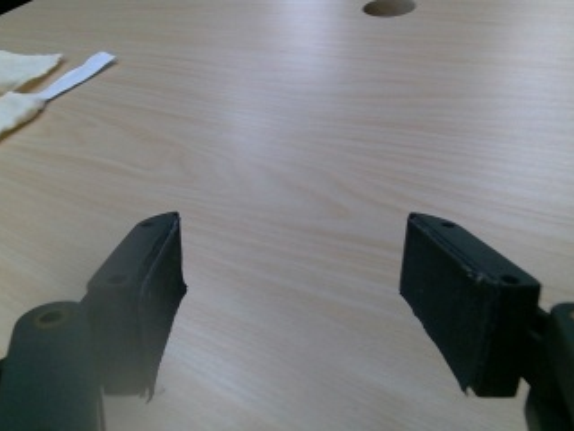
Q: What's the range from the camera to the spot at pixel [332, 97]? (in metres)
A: approximately 0.280 meters
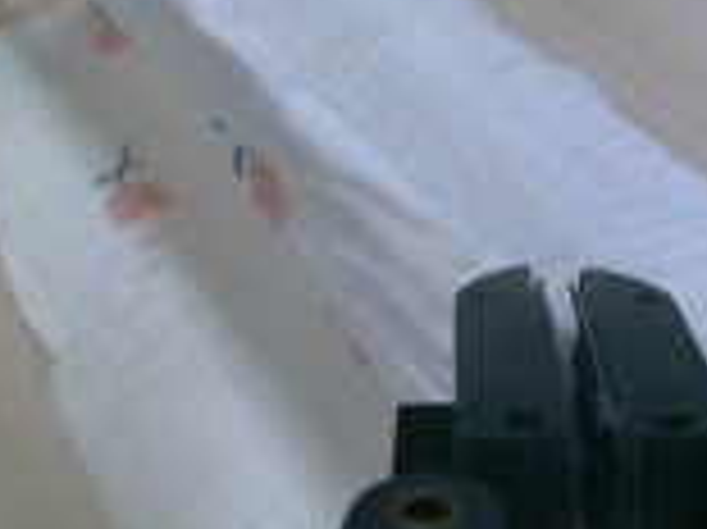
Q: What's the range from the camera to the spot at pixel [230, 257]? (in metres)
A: approximately 0.243 meters
